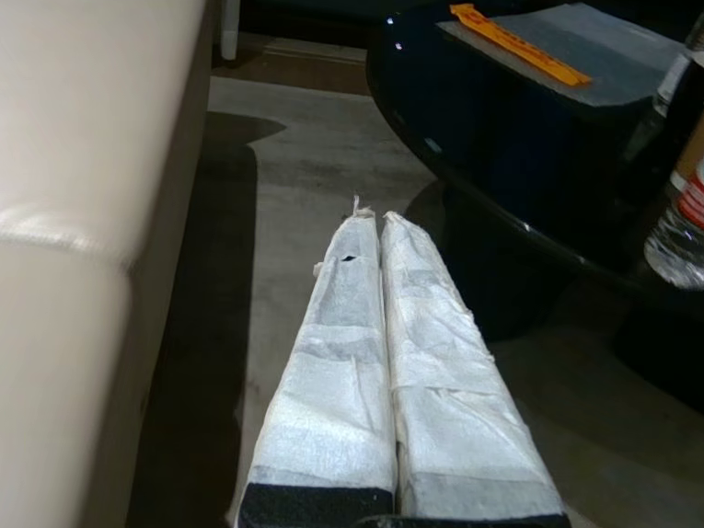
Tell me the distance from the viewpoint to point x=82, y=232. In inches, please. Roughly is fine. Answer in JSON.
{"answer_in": 19}
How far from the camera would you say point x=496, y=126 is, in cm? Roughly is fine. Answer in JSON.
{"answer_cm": 74}
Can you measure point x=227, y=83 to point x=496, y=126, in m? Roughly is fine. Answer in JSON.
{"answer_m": 1.10}
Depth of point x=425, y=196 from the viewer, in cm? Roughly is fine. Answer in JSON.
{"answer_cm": 141}
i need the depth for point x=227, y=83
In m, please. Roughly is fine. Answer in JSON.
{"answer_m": 1.65}
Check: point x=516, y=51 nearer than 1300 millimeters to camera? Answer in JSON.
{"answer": true}
